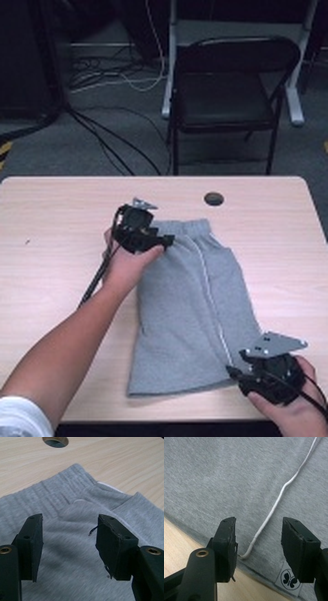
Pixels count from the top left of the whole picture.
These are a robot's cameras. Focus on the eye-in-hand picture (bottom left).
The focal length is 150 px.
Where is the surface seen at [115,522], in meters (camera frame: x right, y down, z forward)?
(0.020, 0.002, 0.096)

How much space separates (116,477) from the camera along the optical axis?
0.866 ft

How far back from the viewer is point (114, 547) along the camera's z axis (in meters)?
0.084

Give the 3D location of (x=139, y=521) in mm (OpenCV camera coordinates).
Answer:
(78, 3, 220)

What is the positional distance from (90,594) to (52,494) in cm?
12.7

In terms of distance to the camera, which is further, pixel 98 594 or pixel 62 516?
pixel 62 516

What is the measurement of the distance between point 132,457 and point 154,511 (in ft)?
0.450

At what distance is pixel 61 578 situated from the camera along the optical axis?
148 mm

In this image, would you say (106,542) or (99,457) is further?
(99,457)

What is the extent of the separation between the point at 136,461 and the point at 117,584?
0.792 ft

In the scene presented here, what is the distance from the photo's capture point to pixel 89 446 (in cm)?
28.9

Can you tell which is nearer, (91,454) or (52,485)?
(52,485)

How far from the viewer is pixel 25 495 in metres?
0.183

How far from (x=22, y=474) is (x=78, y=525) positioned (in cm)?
11.5

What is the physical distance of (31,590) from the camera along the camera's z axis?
0.429 feet

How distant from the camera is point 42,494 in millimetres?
191

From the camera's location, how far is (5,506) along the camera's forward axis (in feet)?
0.545
